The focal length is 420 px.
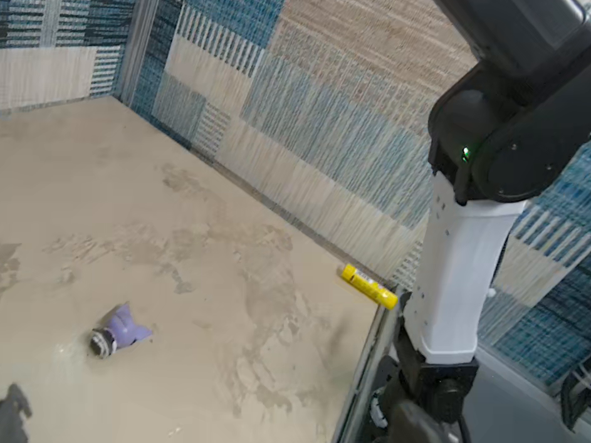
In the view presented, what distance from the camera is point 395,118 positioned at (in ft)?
2.537

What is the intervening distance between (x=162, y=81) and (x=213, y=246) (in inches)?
17.74

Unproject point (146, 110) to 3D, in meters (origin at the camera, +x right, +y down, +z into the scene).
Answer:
(-0.368, -0.255, 0.964)

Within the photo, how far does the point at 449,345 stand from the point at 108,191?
518 millimetres

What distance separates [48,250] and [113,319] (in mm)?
147

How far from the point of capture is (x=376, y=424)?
56.6cm

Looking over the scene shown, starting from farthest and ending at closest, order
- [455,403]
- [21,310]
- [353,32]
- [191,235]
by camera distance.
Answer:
[353,32]
[191,235]
[455,403]
[21,310]

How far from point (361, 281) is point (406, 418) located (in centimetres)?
69.9

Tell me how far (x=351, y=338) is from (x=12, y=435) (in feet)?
2.067

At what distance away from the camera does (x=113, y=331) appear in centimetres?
44.5

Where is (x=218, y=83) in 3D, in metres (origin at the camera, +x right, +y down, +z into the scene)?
(-0.170, -0.280, 0.871)

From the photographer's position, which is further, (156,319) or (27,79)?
(27,79)

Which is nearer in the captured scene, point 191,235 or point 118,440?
point 118,440

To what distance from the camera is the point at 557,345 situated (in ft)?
2.686

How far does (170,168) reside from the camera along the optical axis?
0.794 meters

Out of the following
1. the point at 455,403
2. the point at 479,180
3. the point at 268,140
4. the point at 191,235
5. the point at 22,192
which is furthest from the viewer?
the point at 268,140

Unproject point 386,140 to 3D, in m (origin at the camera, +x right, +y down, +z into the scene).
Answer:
(0.151, -0.140, 0.791)

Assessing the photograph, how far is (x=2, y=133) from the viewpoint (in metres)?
0.625

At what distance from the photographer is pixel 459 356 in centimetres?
47.2

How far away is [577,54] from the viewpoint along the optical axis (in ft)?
1.037

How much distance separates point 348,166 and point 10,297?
1.985 ft

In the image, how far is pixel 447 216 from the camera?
39.5 centimetres
